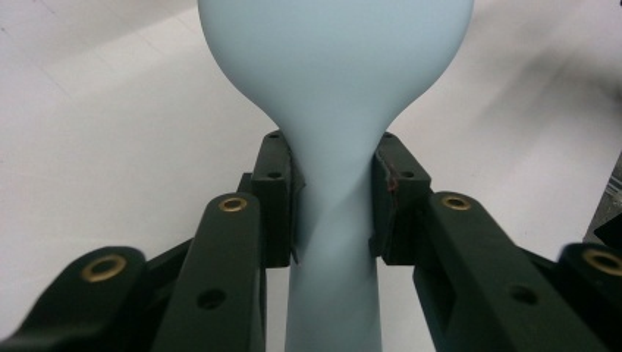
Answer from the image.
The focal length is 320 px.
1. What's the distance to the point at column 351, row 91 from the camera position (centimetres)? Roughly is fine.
roughly 8 cm
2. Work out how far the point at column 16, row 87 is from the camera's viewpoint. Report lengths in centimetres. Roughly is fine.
roughly 18 cm
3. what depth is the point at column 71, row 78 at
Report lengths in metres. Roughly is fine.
roughly 0.19 m
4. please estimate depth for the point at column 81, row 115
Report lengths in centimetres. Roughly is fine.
roughly 18 cm
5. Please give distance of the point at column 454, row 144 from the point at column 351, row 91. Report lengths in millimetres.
roughly 157 mm
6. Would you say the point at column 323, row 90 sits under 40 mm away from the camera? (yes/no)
no
